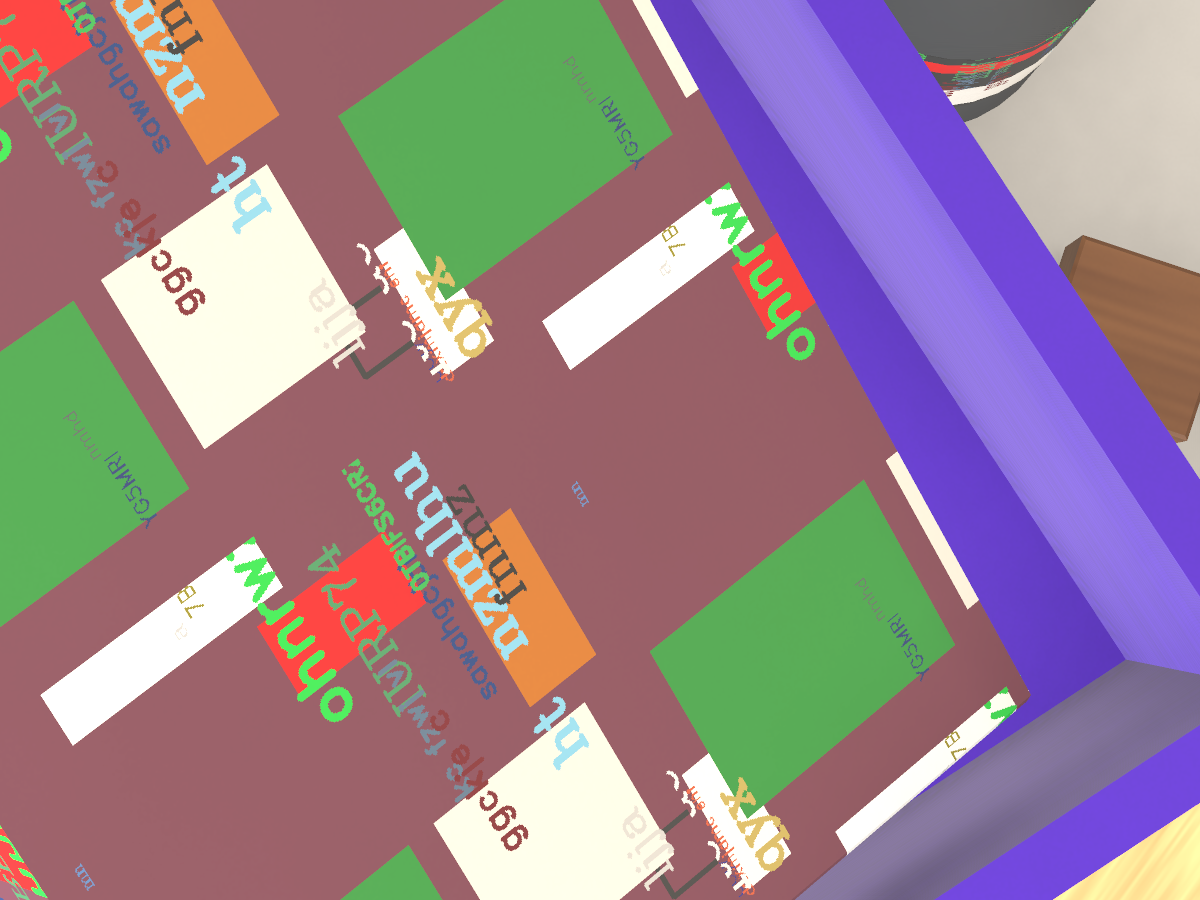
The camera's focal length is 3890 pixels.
For the log: distance between the surface at column 1169, row 398 and the surface at column 943, row 458? Answer in a sentence. The 3D distance between the surface at column 1169, row 398 and the surface at column 943, row 458 comes to 5.3 centimeters.
How far apart, point to point, are the surface at column 1141, row 671 and the surface at column 435, row 424? Answer in a sentence. Measured point to point, the surface at column 1141, row 671 and the surface at column 435, row 424 are 21.4 centimeters apart.
Tell me how much more distant the surface at column 943, row 458 is than the surface at column 435, row 424. Answer in a sentence. From the viewpoint, the surface at column 943, row 458 is farther than the surface at column 435, row 424 by approximately 20.2 centimeters.
I'd like the distance from the camera to the surface at column 1169, row 398. Answer in a sentence. In camera coordinates, the surface at column 1169, row 398 has a depth of 77.8 centimeters.
In this picture, how far from the camera is the surface at column 930, row 118? Answer in a sentence. The surface at column 930, row 118 appears at a camera distance of 64.2 centimeters.
I'm trying to tell which is farther from the camera, the surface at column 849, row 2 or the surface at column 1141, row 671. Answer in a sentence. Seen from the camera, of the surface at column 849, row 2 and the surface at column 1141, row 671 the further one is the surface at column 1141, row 671.
